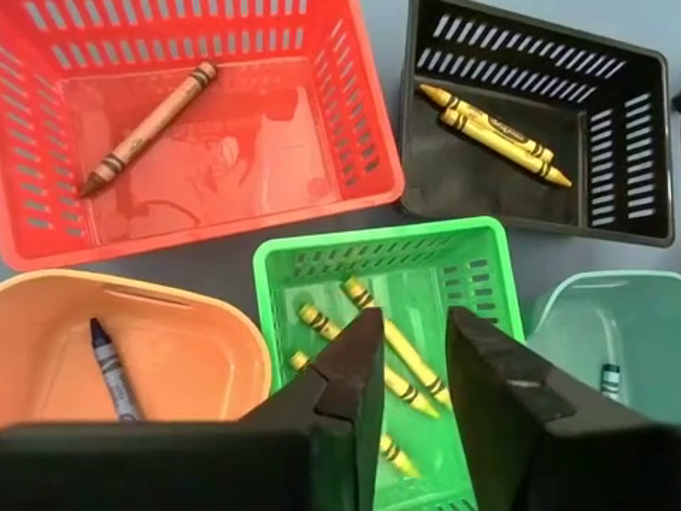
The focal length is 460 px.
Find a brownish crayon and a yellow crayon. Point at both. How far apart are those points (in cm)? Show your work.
Brownish crayon: at (149, 129), depth ≈ 22.1 cm
Yellow crayon: at (495, 135), depth ≈ 27.2 cm
Difference across the image ≈ 18.0 cm
Depth difference = 27.2 - 22.1 = 5.1 cm
Straight-line distance = √(difference across the image² + depth difference²) = √(18.0² + 5.1²) = 18.7 cm
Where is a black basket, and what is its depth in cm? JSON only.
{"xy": [538, 114], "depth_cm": 29.2}
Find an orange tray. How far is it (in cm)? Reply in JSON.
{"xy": [6, 356], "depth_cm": 17.4}
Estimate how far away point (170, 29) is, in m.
0.212
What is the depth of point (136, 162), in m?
0.224
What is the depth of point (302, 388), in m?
0.066
